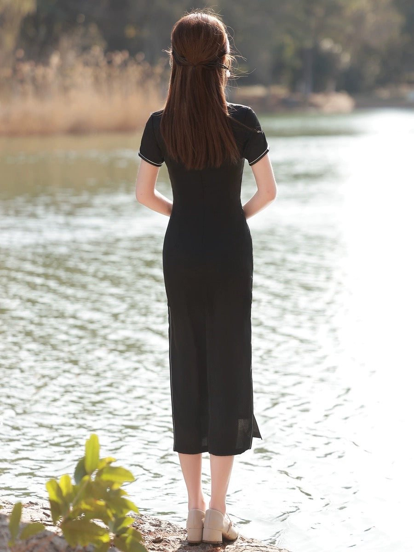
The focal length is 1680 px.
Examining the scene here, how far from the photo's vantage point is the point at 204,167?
484 cm

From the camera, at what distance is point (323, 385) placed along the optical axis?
27.1 ft

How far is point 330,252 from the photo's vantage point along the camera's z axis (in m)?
15.0

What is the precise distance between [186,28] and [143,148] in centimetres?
44

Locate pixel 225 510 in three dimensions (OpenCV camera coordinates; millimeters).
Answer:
(55, 714, 5094)

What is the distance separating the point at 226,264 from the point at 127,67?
130 ft

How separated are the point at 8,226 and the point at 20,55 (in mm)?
26707

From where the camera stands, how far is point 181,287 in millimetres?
4906

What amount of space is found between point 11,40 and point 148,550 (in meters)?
40.2

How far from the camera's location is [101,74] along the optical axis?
41.1 metres

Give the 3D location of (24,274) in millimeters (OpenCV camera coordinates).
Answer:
(-1447, -13, 13297)

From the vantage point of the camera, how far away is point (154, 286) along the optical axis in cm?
1255

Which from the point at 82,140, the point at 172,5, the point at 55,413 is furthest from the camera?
the point at 172,5

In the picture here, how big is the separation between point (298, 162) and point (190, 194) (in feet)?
84.2

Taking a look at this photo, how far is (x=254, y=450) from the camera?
685cm

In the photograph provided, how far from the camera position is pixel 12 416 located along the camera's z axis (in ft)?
24.8

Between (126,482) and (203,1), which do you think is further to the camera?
(203,1)

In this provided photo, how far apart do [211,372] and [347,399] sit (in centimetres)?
298

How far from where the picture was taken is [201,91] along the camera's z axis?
4.80 metres

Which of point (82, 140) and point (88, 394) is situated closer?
point (88, 394)

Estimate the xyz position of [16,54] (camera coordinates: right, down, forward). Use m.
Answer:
(-4.98, -5.78, 43.75)

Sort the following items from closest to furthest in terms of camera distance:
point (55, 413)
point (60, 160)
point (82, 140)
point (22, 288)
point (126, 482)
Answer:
point (126, 482) < point (55, 413) < point (22, 288) < point (60, 160) < point (82, 140)
